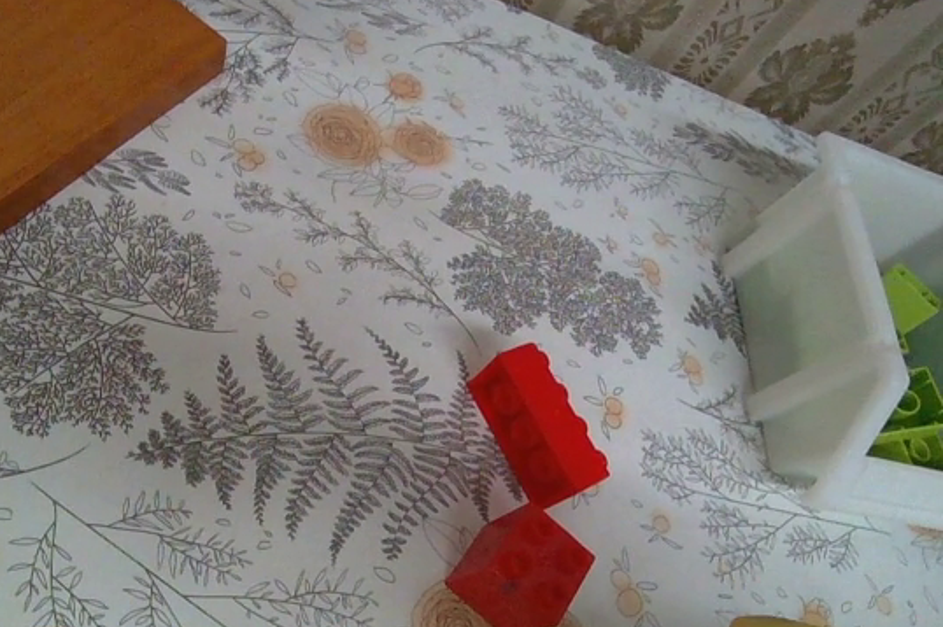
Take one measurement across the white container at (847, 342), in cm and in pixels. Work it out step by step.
Actual span ≈ 18.4 cm
Opposite edges: (832, 135), (832, 508)
Span in pixels = 508 - 135 = 373 px
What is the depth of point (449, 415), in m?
0.294
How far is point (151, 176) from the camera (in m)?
0.291
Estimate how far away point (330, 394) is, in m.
0.279
